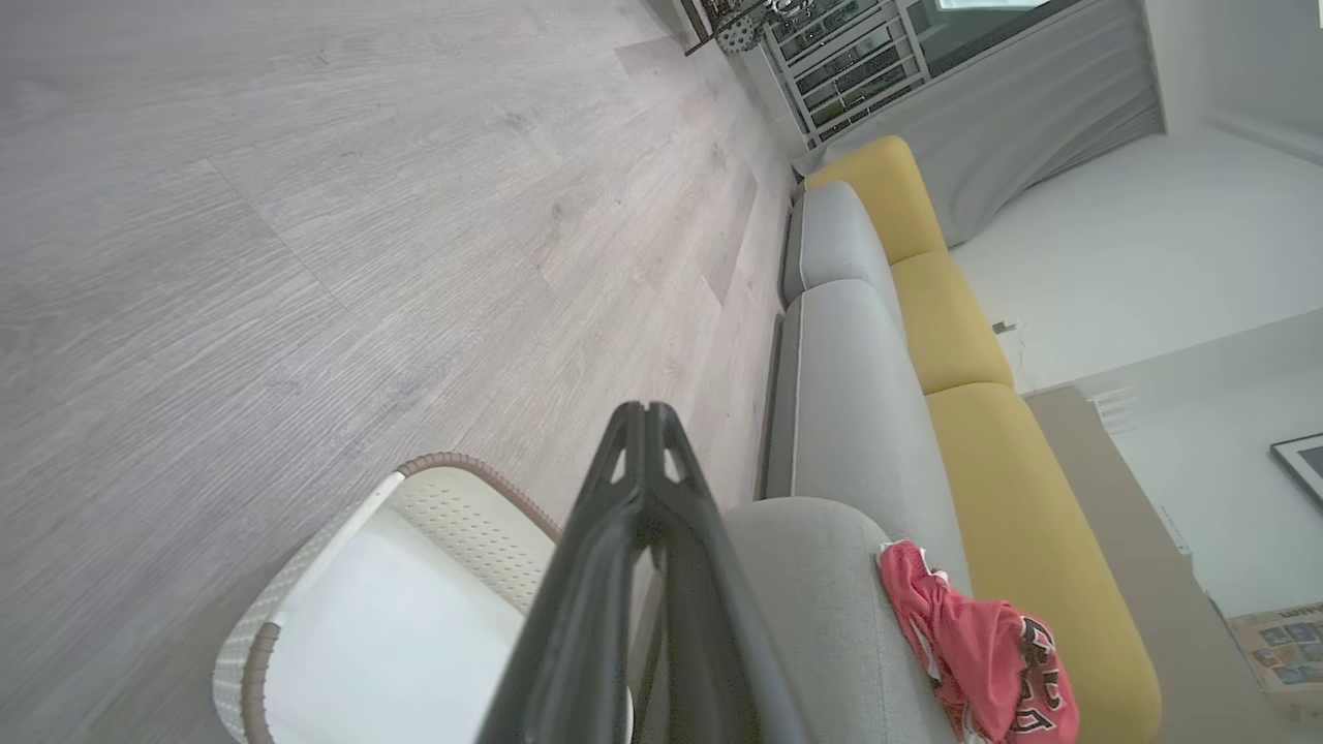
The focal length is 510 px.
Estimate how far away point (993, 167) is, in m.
3.247
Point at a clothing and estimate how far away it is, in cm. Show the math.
Location: (985, 647)
Edge pixels: (927, 671), (1032, 616)
Size in the image = sqrt((1032 - 927)^2 + (671 - 616)^2) = 119 px
Physical size ≈ 13.0 cm
Depth = focal length * physical size / size in the image = 510 * 13.0 / 119 = 55.7 cm
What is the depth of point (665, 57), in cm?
184.4
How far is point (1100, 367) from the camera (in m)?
2.032
